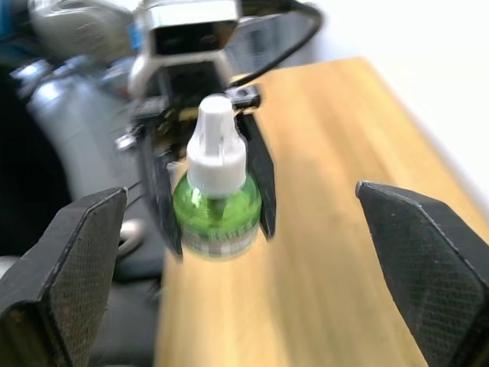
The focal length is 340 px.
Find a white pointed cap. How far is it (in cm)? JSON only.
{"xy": [216, 148], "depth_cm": 12.6}
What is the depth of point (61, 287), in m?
0.06
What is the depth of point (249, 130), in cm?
19.3
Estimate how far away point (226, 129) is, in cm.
12.5
